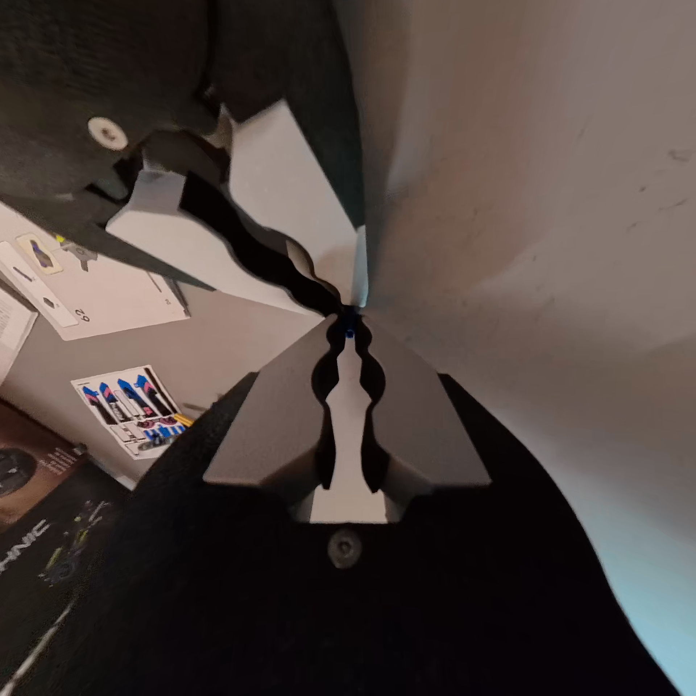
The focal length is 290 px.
### depth of the spot at pixel [591, 64]
Report lengths in centimeters. Just the number.
10.4

### What's the range from the camera to the spot at pixel [197, 445] (centimeters)? Just the number.
7.2

### checking depth order, the spot at pixel [294, 456] or the spot at pixel [187, 387] nearer the camera?
spot at pixel [294, 456]

### Range to the spot at pixel [79, 105] (centimeters)? Just the number.
5.3

### Estimate the distance that separates the spot at pixel [611, 173] and the spot at pixel [203, 261]. Report lengths in centimeters. Just the number.
16.1

### Report the point-to-point distance between the spot at pixel [79, 105] and the spot at pixel [591, 64]. Report lengths in centimeters. Just the number.
15.6

### How far apart, point to point, are the spot at pixel [294, 456] and the spot at pixel [187, 387] (centimeters)? Just the number.
17.3

